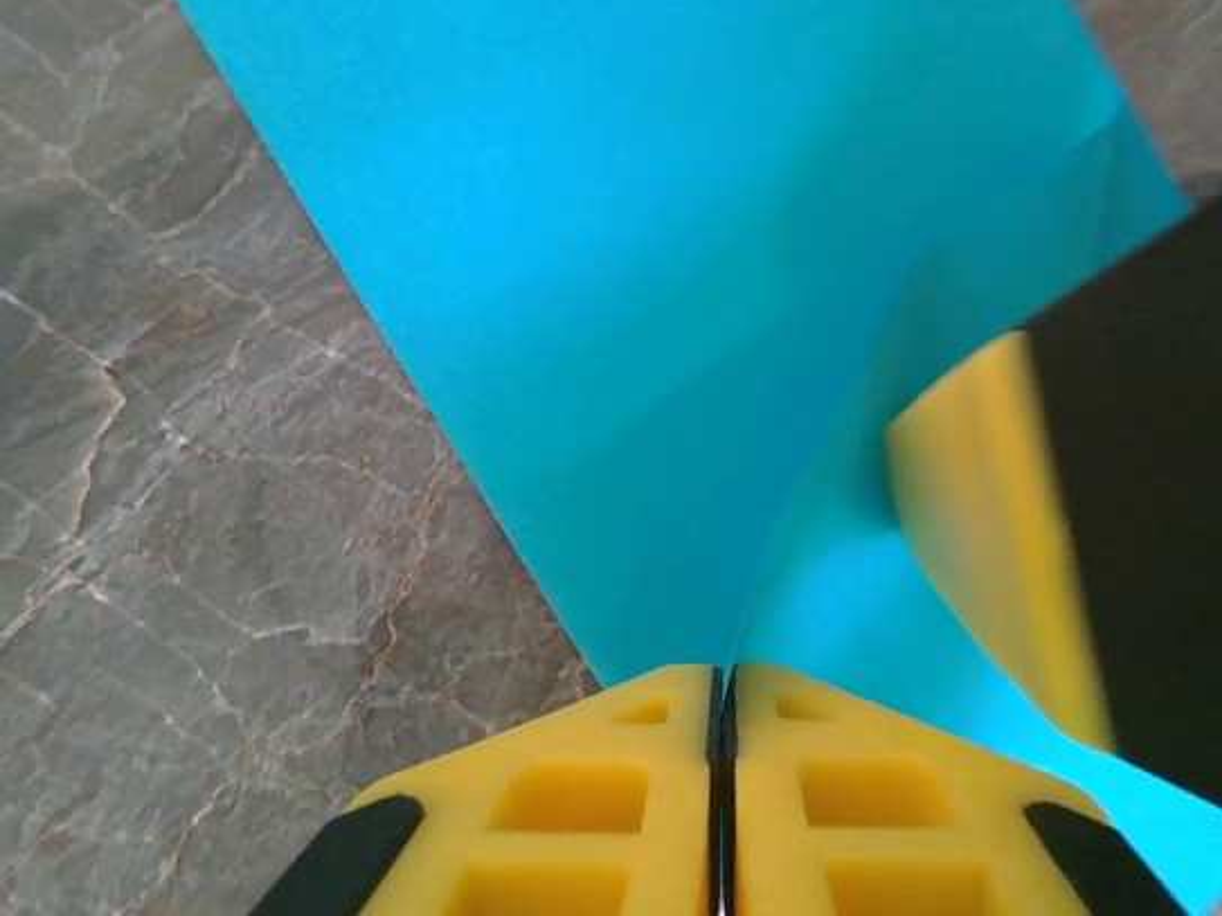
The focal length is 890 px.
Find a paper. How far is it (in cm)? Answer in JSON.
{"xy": [683, 140], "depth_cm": 10.5}
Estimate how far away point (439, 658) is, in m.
0.10
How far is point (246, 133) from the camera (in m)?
0.10
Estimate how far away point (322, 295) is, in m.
0.10
